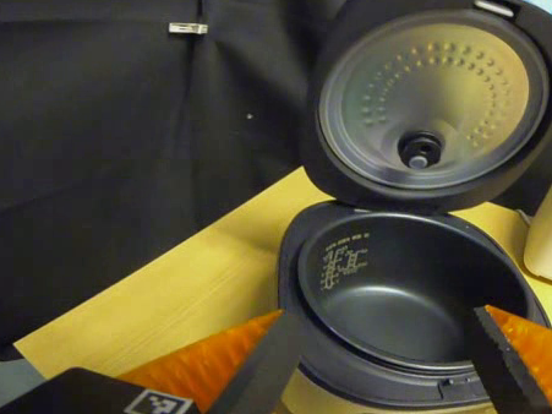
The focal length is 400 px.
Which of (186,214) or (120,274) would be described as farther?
(186,214)

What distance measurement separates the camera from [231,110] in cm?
97.1

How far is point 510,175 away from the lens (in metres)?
0.338

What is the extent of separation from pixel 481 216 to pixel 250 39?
69.3 centimetres

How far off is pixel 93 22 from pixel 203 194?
58.6cm

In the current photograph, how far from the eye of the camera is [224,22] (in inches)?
34.02

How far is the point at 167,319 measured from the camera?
16.72 inches

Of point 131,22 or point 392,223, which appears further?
point 131,22

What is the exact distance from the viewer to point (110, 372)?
343mm

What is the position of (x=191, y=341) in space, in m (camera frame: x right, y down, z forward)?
(-0.101, 0.168, 0.405)

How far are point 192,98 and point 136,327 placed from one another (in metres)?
0.739

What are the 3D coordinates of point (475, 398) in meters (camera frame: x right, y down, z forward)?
(0.117, 0.154, 0.210)

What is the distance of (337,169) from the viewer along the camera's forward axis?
1.181 feet

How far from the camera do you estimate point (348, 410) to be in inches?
8.98

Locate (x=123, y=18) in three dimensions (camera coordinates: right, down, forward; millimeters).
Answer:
(-350, -409, 691)

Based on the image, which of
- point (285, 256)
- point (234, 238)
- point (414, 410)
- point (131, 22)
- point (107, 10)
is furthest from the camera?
point (131, 22)

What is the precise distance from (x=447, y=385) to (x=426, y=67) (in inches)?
10.76

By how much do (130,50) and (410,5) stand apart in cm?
71.2

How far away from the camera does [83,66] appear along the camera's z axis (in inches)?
26.65

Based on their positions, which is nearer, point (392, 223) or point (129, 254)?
point (392, 223)

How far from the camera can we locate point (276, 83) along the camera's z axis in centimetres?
89.5

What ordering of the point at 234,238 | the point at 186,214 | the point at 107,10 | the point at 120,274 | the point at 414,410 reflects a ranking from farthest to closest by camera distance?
the point at 186,214 > the point at 120,274 > the point at 107,10 > the point at 234,238 > the point at 414,410

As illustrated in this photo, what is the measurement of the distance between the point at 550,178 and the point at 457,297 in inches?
20.97
